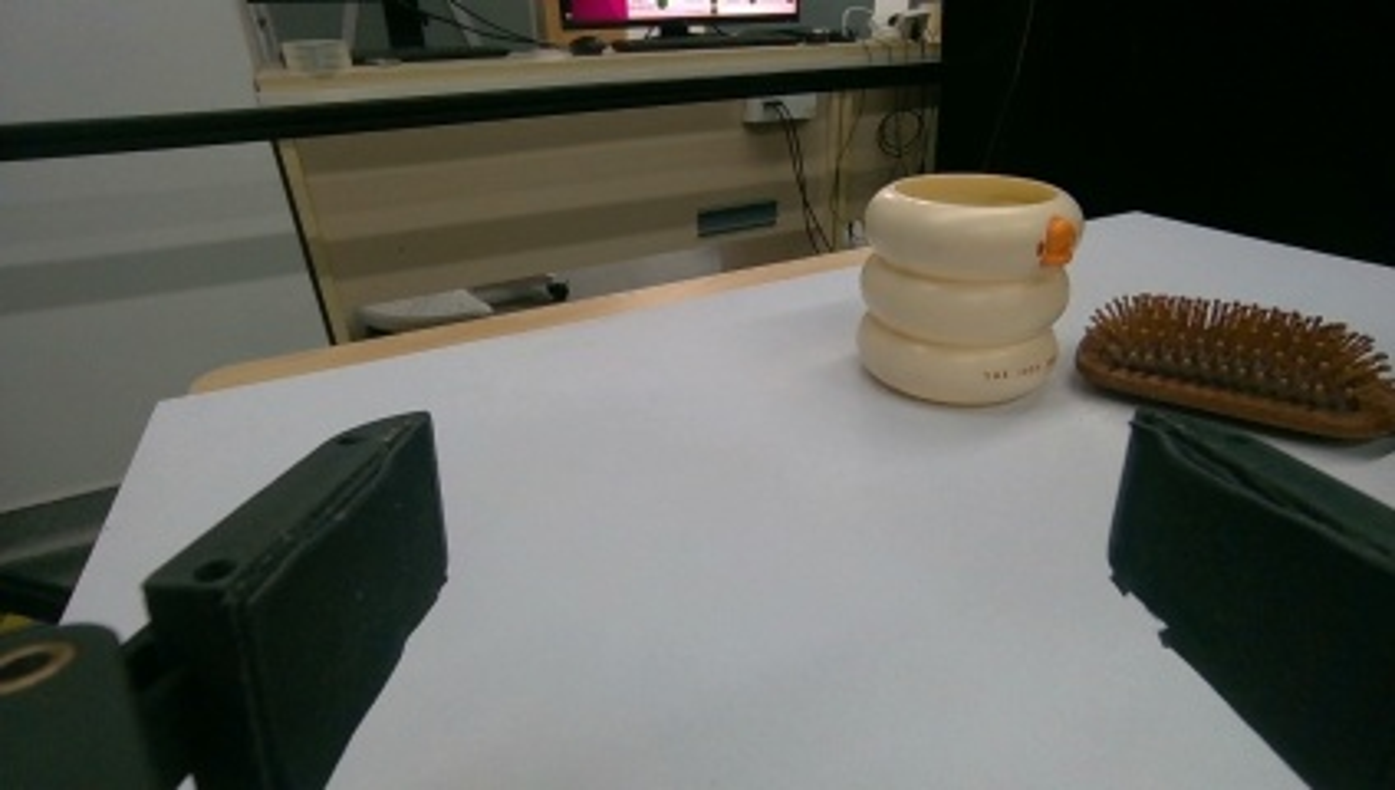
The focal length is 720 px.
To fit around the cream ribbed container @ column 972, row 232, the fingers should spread 96 millimeters.
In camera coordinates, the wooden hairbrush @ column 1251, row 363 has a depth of 336 millimeters.
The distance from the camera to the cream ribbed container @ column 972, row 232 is 318 millimeters.
